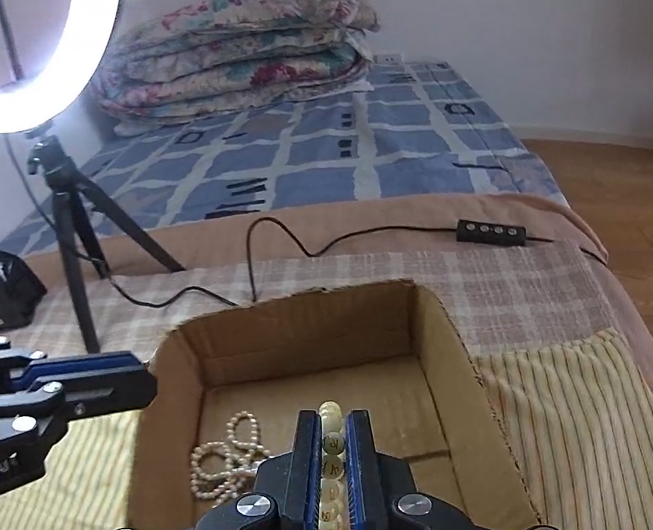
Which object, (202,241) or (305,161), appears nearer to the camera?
(202,241)

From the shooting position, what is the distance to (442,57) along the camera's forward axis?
1.321 meters

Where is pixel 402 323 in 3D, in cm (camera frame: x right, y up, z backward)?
(4.9, -3.7, -27.0)

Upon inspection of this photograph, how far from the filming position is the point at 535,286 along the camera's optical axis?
324 millimetres

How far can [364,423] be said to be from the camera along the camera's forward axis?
0.108 meters

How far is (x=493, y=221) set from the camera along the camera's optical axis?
41.7 cm

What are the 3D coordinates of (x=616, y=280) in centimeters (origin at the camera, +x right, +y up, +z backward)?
(27.9, -0.7, -33.8)

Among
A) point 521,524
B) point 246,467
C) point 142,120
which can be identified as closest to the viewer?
point 521,524

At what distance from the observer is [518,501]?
0.470 ft

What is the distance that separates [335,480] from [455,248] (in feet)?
1.016

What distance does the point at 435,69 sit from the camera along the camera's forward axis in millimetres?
1163

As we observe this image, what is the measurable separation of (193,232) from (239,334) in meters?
0.258

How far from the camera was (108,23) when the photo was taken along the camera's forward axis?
222 millimetres

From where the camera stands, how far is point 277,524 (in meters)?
0.071

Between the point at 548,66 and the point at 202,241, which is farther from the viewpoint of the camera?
the point at 548,66

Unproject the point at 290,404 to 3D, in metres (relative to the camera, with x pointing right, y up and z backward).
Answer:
(-0.024, -0.090, -0.263)

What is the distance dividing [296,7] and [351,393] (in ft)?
2.873

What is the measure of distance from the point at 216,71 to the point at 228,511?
106.5cm

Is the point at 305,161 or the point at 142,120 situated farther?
the point at 142,120

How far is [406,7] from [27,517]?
1.540 metres

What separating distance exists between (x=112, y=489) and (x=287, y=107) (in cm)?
89.4

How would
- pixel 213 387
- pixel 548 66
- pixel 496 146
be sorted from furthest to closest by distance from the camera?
pixel 548 66 → pixel 496 146 → pixel 213 387

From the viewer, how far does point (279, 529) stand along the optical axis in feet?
0.229
